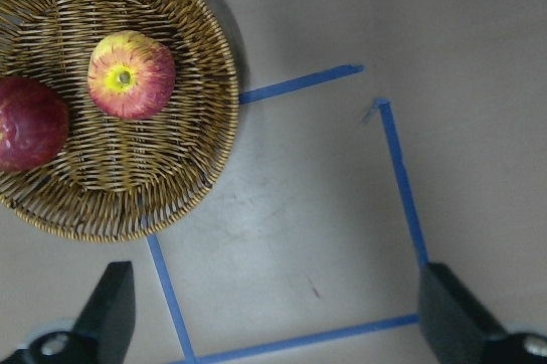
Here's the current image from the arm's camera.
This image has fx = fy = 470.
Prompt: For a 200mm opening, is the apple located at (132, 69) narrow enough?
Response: Yes

